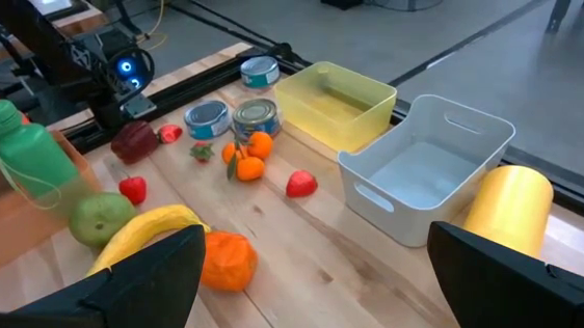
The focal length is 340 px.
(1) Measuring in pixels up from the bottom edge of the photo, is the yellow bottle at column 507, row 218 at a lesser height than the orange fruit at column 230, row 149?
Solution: Yes
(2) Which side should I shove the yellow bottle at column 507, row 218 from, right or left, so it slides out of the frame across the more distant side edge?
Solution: Right
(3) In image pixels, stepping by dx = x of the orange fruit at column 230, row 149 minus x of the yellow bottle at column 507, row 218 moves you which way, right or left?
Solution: Left
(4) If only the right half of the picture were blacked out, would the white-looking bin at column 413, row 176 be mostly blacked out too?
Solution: Yes
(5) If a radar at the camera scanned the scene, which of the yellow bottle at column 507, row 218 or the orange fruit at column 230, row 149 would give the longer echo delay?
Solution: The orange fruit
